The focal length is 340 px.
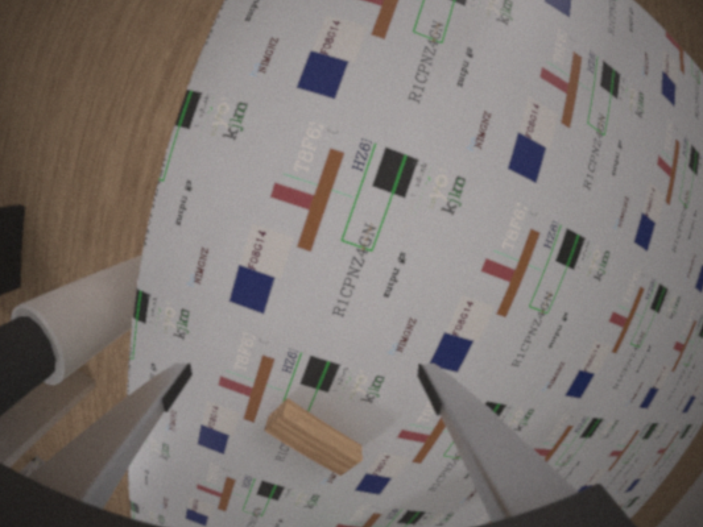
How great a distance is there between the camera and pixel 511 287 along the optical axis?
0.796 ft

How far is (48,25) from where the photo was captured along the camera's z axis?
74.6cm

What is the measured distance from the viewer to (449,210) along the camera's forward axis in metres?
0.23

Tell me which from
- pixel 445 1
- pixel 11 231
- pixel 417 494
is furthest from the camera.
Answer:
pixel 11 231

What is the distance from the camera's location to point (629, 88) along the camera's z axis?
8.18 inches

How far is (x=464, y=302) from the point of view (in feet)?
0.80

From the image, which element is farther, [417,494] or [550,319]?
[417,494]

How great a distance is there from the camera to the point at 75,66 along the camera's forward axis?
2.679 feet

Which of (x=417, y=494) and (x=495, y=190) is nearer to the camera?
(x=495, y=190)

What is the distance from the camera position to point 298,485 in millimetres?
282

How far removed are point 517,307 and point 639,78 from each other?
25.7cm

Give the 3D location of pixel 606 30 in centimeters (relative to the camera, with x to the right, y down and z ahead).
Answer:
(24.2, -20.8, 19.5)

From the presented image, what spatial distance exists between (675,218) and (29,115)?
1.87 meters

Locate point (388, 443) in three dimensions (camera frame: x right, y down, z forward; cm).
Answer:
(3.5, 16.1, 27.1)

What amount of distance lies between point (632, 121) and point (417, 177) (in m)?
0.23

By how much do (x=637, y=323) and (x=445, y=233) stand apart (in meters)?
0.25

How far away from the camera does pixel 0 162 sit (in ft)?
2.85
